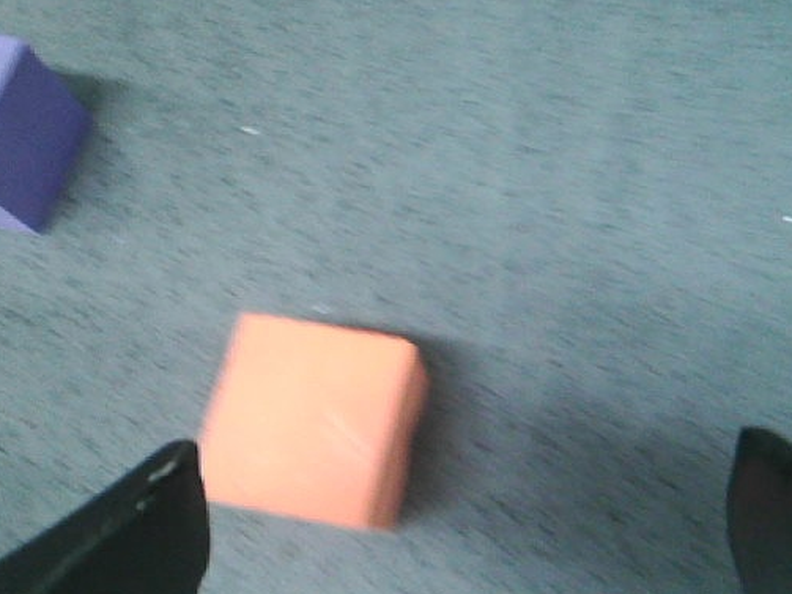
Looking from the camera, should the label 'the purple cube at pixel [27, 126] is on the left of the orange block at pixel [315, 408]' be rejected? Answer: No.
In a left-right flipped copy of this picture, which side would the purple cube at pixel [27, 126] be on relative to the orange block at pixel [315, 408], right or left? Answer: Right.
